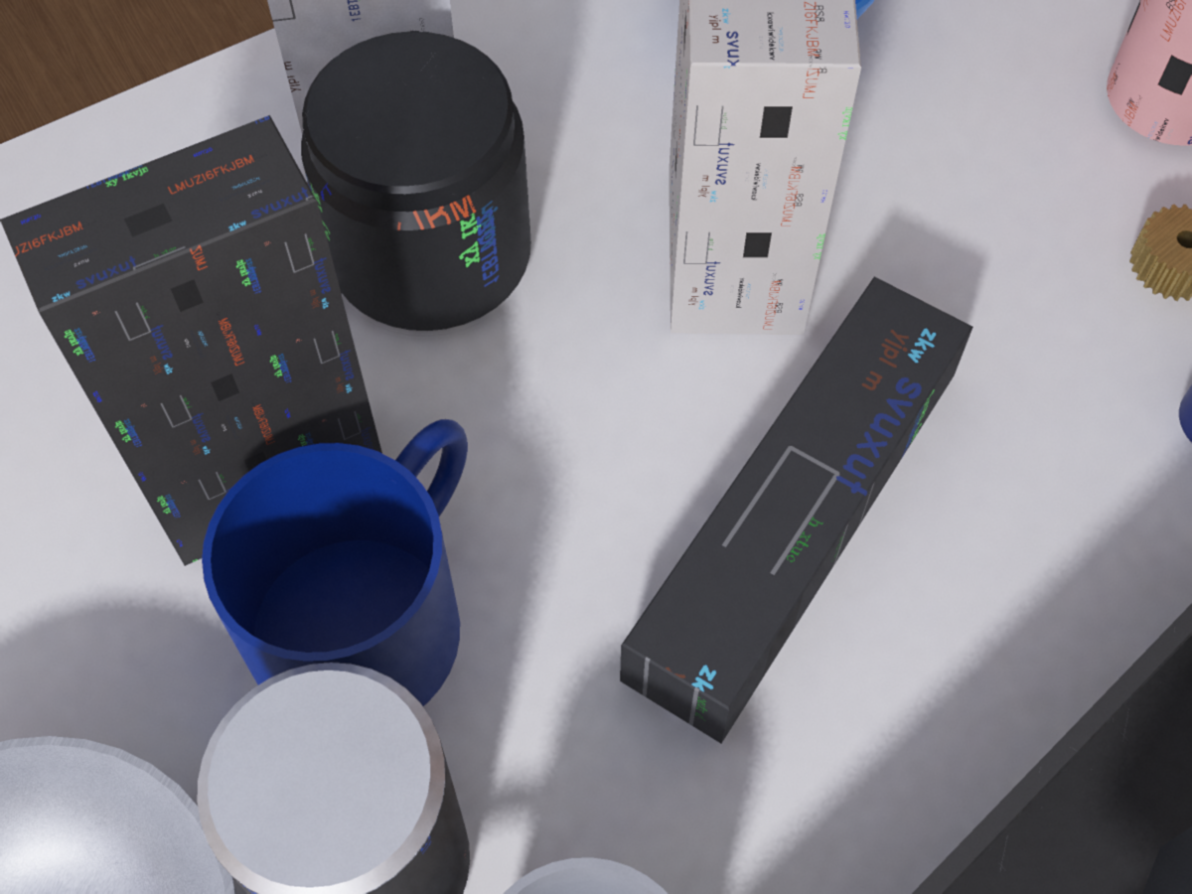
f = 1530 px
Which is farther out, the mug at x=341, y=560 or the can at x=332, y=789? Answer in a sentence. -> From the camera's viewpoint, the farther of the mug at x=341, y=560 and the can at x=332, y=789 is the mug.
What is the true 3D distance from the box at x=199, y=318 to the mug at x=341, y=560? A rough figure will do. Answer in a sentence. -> The mug at x=341, y=560 lies at a distance from the box at x=199, y=318 of about 15 cm.
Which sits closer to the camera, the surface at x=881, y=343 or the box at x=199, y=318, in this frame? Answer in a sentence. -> Between the surface at x=881, y=343 and the box at x=199, y=318, the lens is nearest to the box at x=199, y=318.
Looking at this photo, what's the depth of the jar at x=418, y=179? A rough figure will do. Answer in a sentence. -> The range from the camera to the jar at x=418, y=179 is 58 cm.
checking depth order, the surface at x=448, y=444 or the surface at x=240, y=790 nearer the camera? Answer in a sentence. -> Weighing the surface at x=448, y=444 against the surface at x=240, y=790 for camera distance, the nearer is the surface at x=240, y=790.
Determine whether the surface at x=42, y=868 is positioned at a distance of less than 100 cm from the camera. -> yes
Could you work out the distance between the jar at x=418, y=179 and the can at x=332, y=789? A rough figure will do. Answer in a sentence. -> The jar at x=418, y=179 and the can at x=332, y=789 sit about 24 cm from each other.
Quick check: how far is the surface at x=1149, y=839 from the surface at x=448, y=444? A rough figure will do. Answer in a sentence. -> A straight line from the surface at x=1149, y=839 to the surface at x=448, y=444 would be 29 cm long.
